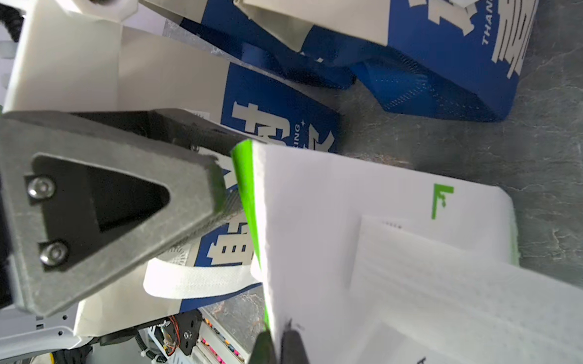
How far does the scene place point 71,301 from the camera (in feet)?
0.336

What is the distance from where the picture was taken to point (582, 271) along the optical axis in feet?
0.879

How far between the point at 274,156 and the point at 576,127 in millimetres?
290

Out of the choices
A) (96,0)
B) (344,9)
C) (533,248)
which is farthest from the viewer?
(533,248)

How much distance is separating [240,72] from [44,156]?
0.182m

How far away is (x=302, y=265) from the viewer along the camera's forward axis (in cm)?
10.3

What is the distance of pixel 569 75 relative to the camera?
0.278 m

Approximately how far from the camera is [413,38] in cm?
18.4

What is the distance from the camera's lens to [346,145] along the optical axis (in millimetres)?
401

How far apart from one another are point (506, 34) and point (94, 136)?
26.7 centimetres

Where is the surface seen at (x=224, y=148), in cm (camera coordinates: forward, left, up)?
(14.2, 3.0, 1.4)

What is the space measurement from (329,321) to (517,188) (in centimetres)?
26.2

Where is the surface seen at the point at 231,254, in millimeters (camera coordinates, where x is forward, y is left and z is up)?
(289, 53, -58)

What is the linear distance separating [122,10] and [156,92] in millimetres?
98

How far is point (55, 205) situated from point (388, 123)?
1.082 feet

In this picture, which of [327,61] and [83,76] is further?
[327,61]

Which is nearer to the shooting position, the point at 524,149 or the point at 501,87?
the point at 501,87

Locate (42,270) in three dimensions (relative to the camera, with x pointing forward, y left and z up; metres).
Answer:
(0.099, 0.077, -0.025)

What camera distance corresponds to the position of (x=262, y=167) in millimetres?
97

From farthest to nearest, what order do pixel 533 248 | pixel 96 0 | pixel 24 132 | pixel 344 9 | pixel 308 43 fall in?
pixel 533 248 → pixel 308 43 → pixel 344 9 → pixel 96 0 → pixel 24 132

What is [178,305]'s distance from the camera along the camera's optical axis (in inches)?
10.74

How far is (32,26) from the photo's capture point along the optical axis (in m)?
0.109

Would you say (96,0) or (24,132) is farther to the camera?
(96,0)
